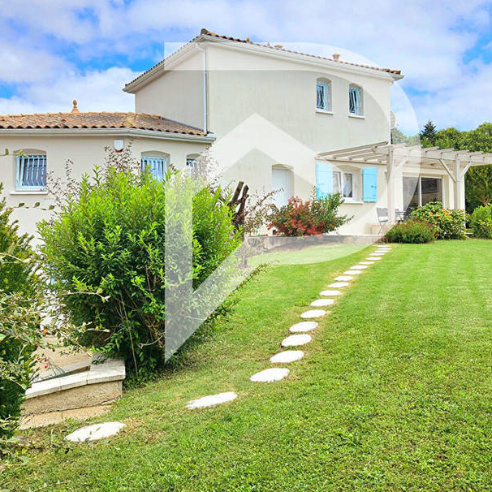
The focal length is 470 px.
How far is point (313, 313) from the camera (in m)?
5.945
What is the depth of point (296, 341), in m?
4.896
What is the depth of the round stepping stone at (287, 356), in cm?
444.9
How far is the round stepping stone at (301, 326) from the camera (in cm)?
537.1
